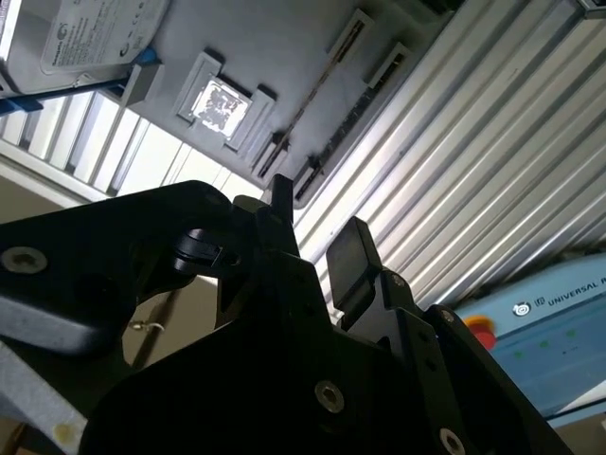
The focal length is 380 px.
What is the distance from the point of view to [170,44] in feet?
0.914

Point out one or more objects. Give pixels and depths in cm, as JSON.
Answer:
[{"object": "pale blue pendant", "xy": [549, 332], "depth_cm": 38.2}, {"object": "silver drive", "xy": [86, 39], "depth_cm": 19.7}, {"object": "ram", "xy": [314, 93], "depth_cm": 29.4}, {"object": "square silver chip", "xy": [219, 103], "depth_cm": 28.9}]

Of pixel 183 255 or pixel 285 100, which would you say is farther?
pixel 285 100

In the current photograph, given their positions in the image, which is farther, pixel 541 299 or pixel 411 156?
pixel 541 299

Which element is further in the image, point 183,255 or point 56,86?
point 56,86

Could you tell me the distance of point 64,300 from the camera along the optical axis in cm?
6.2

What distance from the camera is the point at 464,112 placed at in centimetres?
30.7

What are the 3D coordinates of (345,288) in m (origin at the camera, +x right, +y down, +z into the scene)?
(0.015, 0.022, 0.131)

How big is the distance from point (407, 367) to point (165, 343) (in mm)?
500

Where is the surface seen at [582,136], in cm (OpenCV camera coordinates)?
(24.0, -7.7, 31.7)

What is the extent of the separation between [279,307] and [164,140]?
0.934ft

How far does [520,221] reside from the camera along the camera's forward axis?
1.164ft

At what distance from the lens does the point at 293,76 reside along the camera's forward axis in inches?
11.38

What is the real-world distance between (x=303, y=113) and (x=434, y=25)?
11.5cm

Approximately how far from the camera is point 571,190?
0.340 metres

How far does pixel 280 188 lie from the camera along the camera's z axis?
0.135m

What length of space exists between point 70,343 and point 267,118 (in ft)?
0.866

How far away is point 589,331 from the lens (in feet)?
1.248
